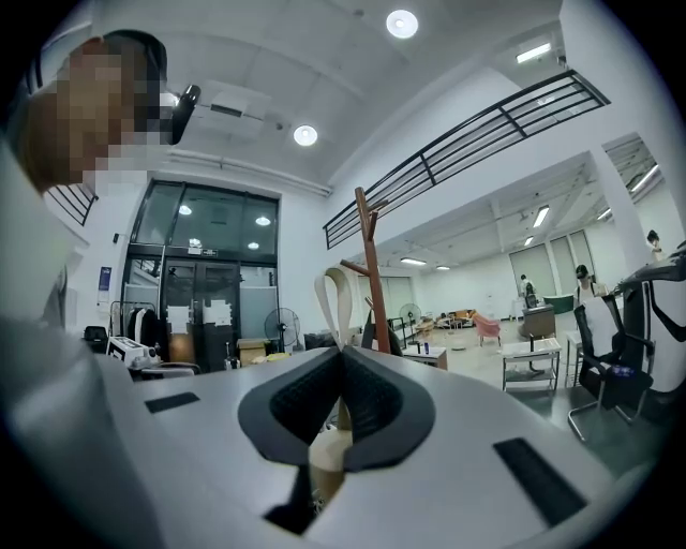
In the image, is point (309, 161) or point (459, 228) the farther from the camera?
point (309, 161)

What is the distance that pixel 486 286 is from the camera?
192.82 inches

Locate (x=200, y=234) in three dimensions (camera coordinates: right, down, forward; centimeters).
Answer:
(-331.9, -82.3, 301.7)

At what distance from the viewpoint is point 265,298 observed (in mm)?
3596

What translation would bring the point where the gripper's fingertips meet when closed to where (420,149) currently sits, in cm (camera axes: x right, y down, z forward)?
(133.0, -211.3, 214.5)

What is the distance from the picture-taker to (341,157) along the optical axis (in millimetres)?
3883

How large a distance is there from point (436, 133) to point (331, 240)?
336.0 cm

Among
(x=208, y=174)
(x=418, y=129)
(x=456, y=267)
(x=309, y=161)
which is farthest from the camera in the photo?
(x=456, y=267)

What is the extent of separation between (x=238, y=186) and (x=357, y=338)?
5.10 m

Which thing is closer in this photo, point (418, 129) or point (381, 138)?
point (418, 129)

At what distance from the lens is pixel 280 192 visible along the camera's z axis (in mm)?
4097

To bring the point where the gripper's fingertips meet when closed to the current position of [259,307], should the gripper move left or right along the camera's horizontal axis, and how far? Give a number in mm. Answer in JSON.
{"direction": "left", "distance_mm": 1931}

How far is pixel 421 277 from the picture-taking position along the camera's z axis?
7269 mm

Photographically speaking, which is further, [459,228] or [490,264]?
[490,264]

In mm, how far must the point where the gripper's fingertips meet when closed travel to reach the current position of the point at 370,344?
394

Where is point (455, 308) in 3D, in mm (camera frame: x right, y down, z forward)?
(4547, 1580, 5765)

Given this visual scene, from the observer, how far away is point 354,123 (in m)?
3.21

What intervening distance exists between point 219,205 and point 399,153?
4.39 m

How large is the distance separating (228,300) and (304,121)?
4.59 meters

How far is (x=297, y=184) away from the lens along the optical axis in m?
4.20

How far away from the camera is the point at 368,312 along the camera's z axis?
189.12 inches

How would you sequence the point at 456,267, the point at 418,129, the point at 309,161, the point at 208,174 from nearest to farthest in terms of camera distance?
the point at 418,129 < the point at 208,174 < the point at 309,161 < the point at 456,267

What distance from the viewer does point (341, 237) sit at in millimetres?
4014

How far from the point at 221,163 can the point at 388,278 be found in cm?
633.7

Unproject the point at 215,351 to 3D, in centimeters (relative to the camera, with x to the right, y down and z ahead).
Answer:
(-264.2, 169.3, 263.9)

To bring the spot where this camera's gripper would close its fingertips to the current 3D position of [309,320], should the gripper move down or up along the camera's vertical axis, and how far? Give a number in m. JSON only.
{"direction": "down", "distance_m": 1.150}

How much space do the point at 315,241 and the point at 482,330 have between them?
16.783ft
